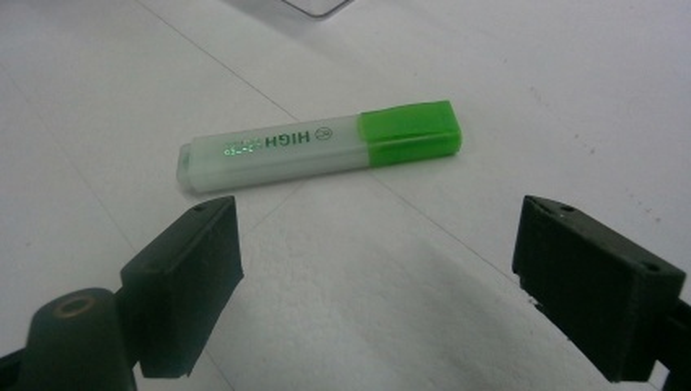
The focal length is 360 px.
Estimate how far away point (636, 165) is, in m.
0.148
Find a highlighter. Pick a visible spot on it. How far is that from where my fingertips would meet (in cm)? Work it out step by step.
Where the fingertips would meet: pixel (372, 215), depth ≈ 11.2 cm
Highlighter: pixel (321, 147), depth ≈ 14.9 cm
Ahead = object depth - fingertip depth = 14.9 - 11.2 = 3.7 cm
Right of the fingertips ≈ -1.8 cm
Down from the fingertips ≈ -2.7 cm
Distance = √(ahead² + right² + down²) = √(3.7² + (-1.8)² + (-2.7)²) = 4.9 cm
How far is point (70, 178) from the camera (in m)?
0.170
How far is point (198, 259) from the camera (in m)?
0.073
